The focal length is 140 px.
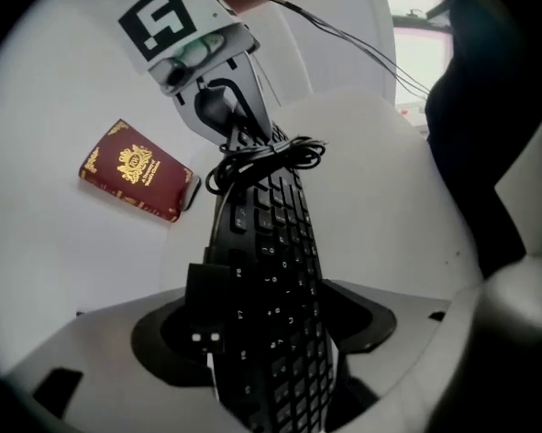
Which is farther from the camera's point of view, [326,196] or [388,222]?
[326,196]

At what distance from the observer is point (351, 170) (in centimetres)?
17.6

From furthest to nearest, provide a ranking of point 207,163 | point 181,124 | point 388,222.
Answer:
point 181,124 → point 207,163 → point 388,222

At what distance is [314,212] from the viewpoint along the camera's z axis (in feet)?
0.60

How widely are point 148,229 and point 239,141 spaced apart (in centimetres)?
38.2

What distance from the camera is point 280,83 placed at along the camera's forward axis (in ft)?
1.53

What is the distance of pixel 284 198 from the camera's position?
14.1cm

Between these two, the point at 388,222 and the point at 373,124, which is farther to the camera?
the point at 373,124

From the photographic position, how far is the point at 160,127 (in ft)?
1.22

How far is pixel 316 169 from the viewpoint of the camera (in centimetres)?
20.4

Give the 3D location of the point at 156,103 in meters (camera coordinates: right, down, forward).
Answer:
(-0.449, -0.446, 0.346)

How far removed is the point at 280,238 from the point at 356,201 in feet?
0.37

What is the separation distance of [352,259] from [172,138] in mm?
662

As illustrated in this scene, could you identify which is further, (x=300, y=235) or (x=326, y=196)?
(x=326, y=196)

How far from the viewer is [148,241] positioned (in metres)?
0.30

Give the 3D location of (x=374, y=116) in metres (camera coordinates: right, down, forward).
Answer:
(0.192, -0.180, 0.185)

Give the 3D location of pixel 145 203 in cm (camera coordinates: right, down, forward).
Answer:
(-32.2, -3.1, 27.7)

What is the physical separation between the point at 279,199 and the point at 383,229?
0.12m

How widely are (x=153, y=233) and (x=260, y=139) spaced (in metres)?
0.40

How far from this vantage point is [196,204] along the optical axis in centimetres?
33.8

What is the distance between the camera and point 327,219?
0.17 meters

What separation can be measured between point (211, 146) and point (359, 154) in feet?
1.55

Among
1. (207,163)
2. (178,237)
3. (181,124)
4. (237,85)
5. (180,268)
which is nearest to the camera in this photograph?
(237,85)
